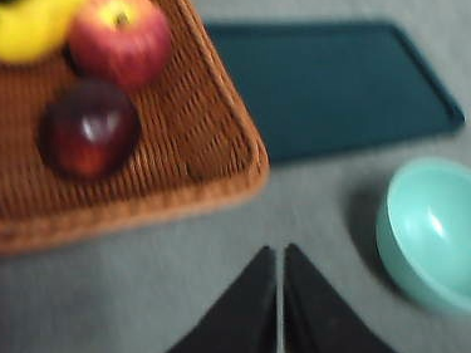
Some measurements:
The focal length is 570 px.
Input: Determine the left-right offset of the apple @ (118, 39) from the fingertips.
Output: Close to 110 millimeters to the left.
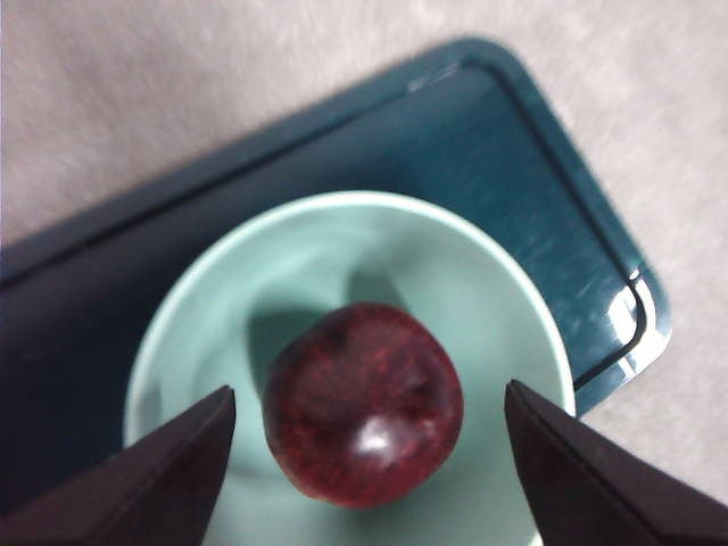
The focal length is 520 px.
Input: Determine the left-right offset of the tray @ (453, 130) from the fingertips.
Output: Close to 34 millimeters to the right.
